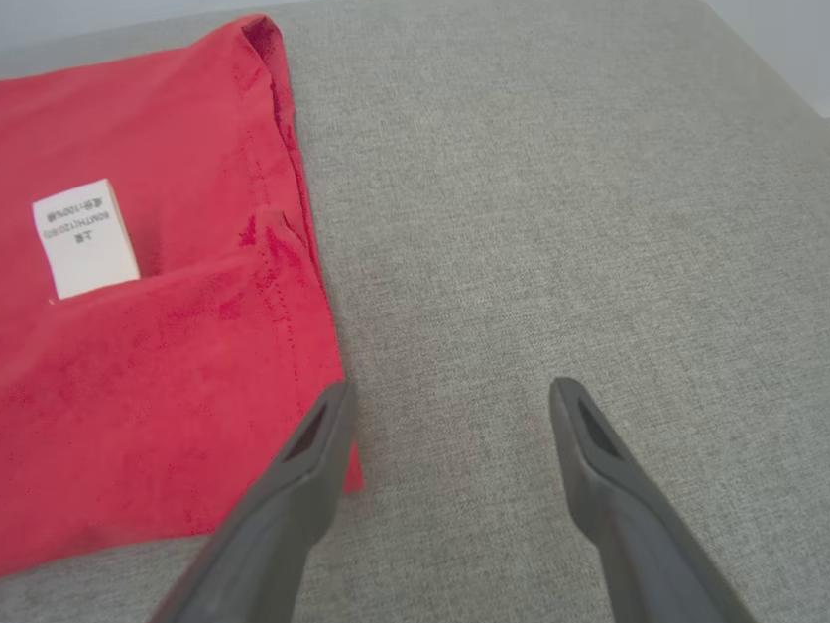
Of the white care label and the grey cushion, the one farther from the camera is the grey cushion.
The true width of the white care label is 0.025 m.
